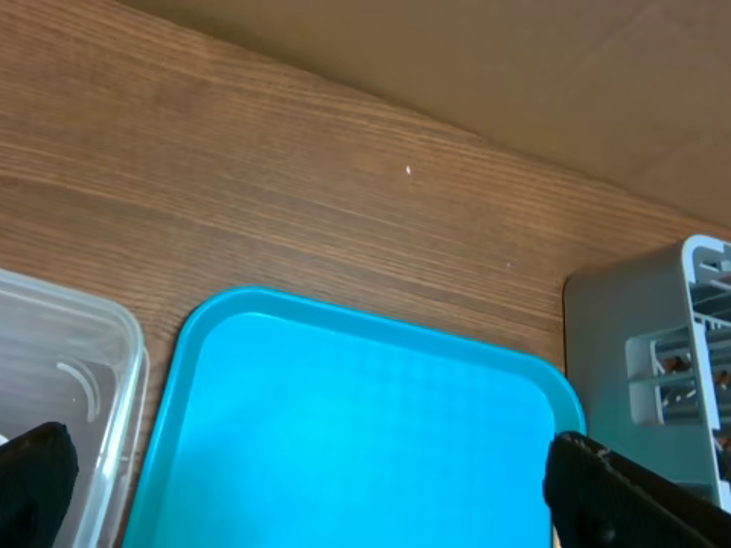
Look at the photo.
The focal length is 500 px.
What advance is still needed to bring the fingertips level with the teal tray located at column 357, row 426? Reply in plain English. Looks like 183 millimeters.
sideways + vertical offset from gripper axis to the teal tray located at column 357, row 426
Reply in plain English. The gripper should go 31 millimeters right and 165 millimeters down.
